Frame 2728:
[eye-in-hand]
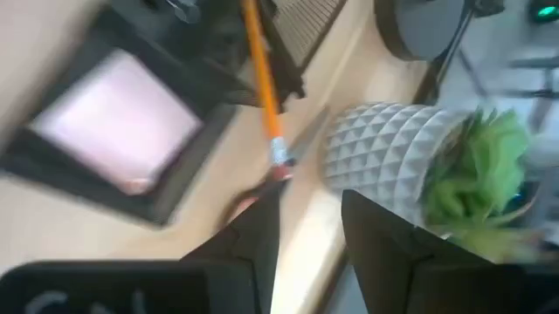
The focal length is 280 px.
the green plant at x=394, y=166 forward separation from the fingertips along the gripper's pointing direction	6 inches.
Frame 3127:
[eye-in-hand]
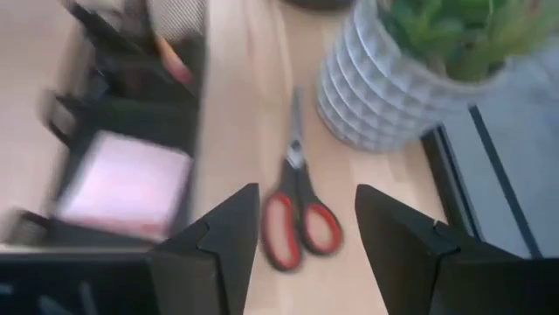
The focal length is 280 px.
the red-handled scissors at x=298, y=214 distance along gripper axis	5 inches.
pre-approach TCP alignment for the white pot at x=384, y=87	3 inches right, 1 inch up.
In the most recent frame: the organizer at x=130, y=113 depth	10 inches.
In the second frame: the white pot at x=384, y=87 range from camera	9 inches.
